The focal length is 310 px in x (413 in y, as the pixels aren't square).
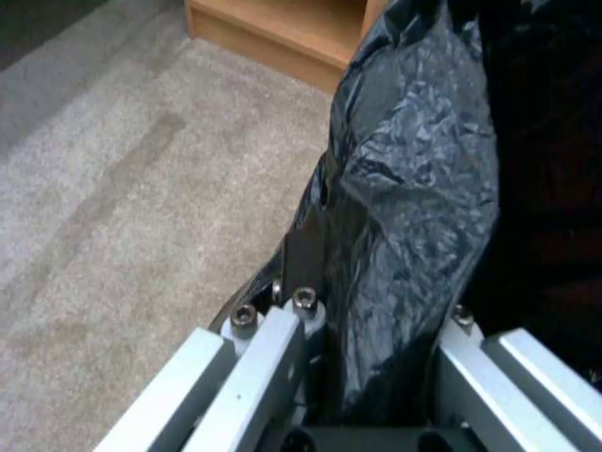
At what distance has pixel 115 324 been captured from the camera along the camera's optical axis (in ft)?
1.222

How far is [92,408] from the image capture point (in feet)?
1.074

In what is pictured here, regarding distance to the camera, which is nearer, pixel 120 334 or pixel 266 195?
pixel 120 334

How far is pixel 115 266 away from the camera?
40.8 centimetres

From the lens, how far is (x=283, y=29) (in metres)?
0.619

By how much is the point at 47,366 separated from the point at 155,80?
1.398ft

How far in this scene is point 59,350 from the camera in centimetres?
35.1

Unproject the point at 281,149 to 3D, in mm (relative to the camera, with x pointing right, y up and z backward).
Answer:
(-34, 102, -551)

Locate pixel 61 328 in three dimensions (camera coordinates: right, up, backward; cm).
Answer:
(-28.4, -9.2, -36.3)

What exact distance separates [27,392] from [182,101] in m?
0.409

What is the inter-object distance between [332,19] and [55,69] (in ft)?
1.820

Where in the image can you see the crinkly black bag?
[407, 207]

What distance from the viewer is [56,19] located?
2.186 ft

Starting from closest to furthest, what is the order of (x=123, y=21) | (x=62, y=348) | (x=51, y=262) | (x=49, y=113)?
1. (x=62, y=348)
2. (x=51, y=262)
3. (x=49, y=113)
4. (x=123, y=21)

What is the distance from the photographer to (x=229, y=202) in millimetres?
480

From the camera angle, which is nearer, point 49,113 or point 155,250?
point 155,250

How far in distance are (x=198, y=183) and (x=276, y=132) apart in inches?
6.44

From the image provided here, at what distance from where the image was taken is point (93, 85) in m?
0.578
